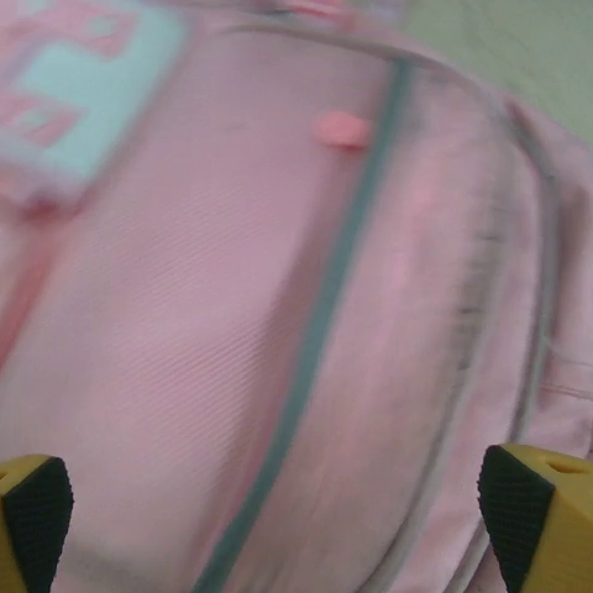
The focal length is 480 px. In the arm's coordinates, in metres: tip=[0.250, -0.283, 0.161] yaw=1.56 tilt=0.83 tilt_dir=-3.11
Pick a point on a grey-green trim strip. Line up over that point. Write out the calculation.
Grey-green trim strip: pixel (230, 540)
Where the gripper would land: (277, 474)
Offset right in the picture ≈ -0.014 m
Offset up in the picture ≈ -0.018 m
Picture right, in the arm's axes = (cos(yaw), sin(yaw)) = (cos(1.56), sin(1.56)) = (0.011, 1.000)
Picture up, in the arm's axes = (-sin(yaw), cos(yaw)) = (-1.000, 0.011)
Move = offset right × picture right + offset up × picture up = -0.014 × (0.011, 1.000) + (-0.018) × (-1.000, 0.011) = (0.018, -0.014) m
New position = tip + move = (0.250, -0.283) + (0.018, -0.014) = (0.268, -0.297) m
Distance to move = √(0.018² + (-0.014)²) = 0.023 m
Already lined up (within 0.02 m)? 0.023 ≥ 0.02, so no
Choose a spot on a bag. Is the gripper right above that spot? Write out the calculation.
Bag: pixel (239, 260)
Where the gripper would land: (277, 474)
Offset right in the picture ≈ -0.014 m
Offset up in the picture ≈ 0.072 m
Picture right, in the arm's axes = (cos(yaw), sin(yaw)) = (cos(1.56), sin(1.56)) = (0.011, 1.000)
Picture up, in the arm's axes = (-sin(yaw), cos(yaw)) = (-1.000, 0.011)
Move = offset right × picture right + offset up × picture up = -0.014 × (0.011, 1.000) + 0.072 × (-1.000, 0.011) = (-0.072, -0.013) m
New position = tip + move = (0.250, -0.283) + (-0.072, -0.013) = (0.178, -0.296) m
Distance to move = √((-0.072)² + (-0.013)²) = 0.073 m
Lined up (within 0.02 m)? 0.073 ≥ 0.02, so no
